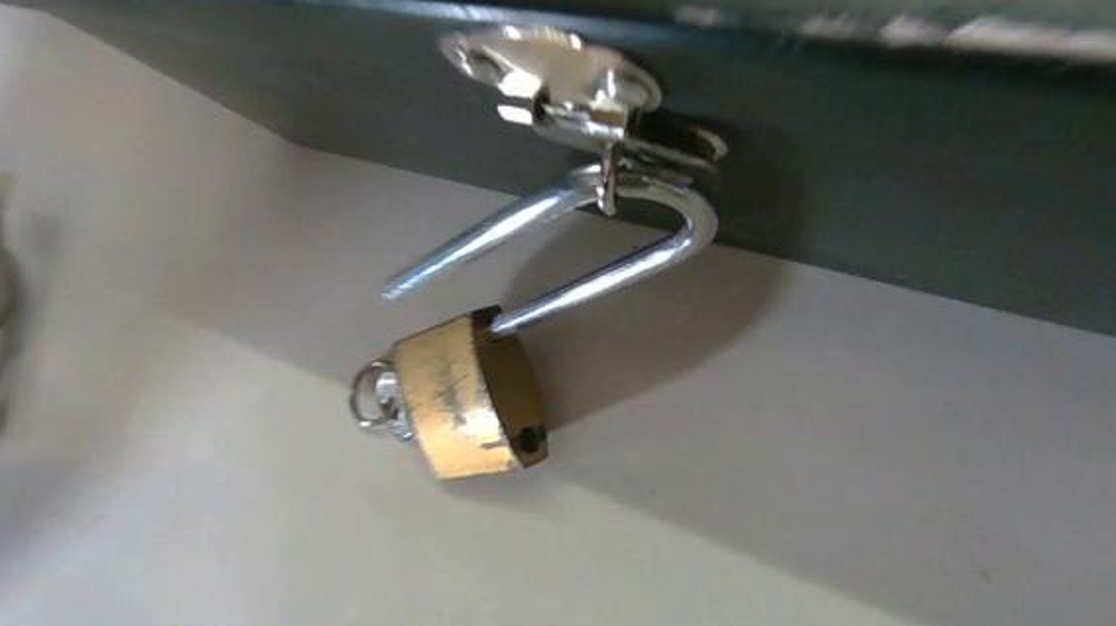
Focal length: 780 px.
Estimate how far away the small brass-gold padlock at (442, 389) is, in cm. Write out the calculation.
Physical size ≈ 2.9 cm
Opposite edges: (423, 331), (471, 475)
Size in the image = √((471 − 423)² + (475 − 331)²) = 152 px
Depth = focal length × physical size ÷ size in the image = 780 × 2.9 ÷ 152 = 14.9 cm
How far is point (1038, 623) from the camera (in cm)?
11.4
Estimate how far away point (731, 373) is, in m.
0.138
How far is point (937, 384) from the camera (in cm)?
12.3
